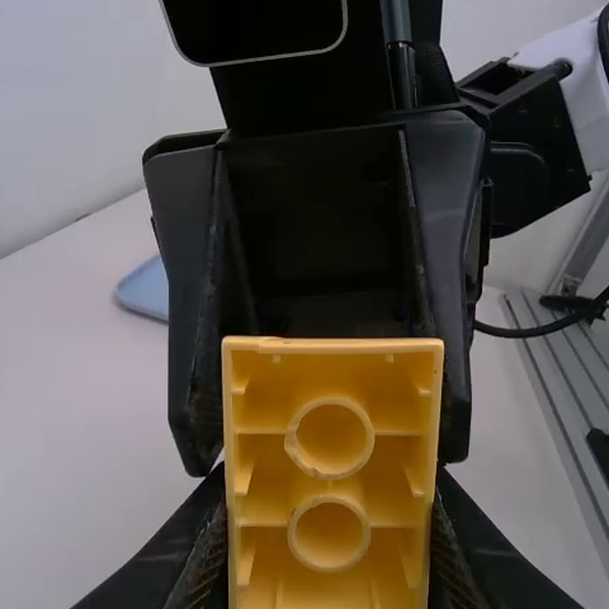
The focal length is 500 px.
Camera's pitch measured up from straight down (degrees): 63
